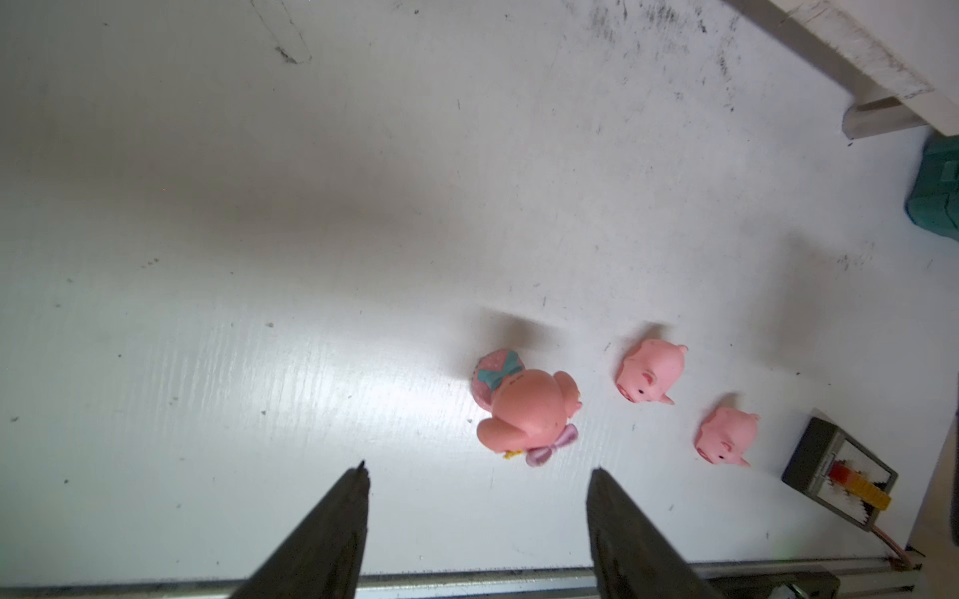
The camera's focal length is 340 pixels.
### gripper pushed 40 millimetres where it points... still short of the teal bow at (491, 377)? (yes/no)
yes

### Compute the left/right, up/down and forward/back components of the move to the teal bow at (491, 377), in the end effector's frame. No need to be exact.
8 millimetres right, then 38 millimetres down, then 91 millimetres forward

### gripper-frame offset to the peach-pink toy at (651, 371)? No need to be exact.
113 millimetres right, then 51 millimetres down, then 113 millimetres forward

